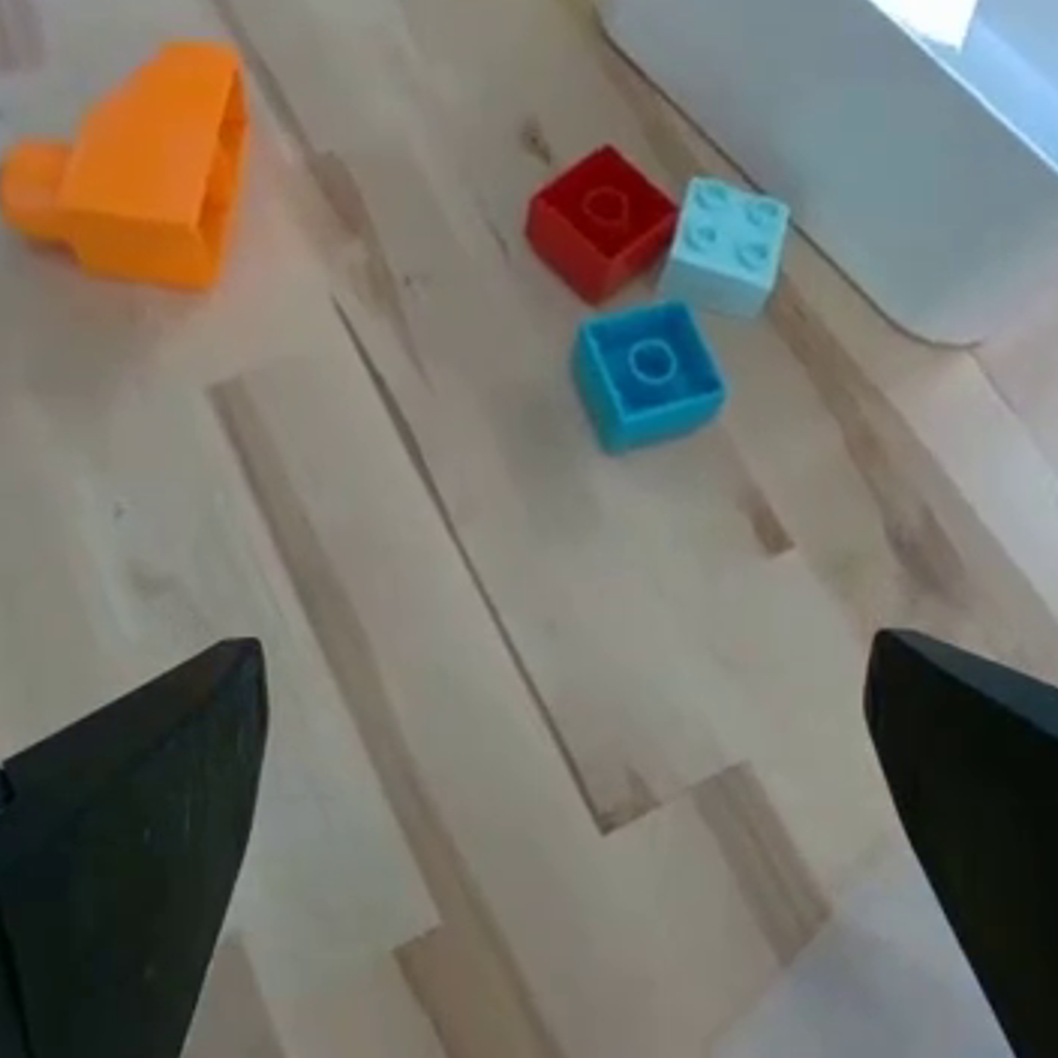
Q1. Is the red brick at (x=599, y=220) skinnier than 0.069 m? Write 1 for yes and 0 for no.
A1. 1

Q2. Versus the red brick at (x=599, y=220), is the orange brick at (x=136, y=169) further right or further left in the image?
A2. Left.

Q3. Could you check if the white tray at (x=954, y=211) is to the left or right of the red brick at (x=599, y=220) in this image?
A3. Right.

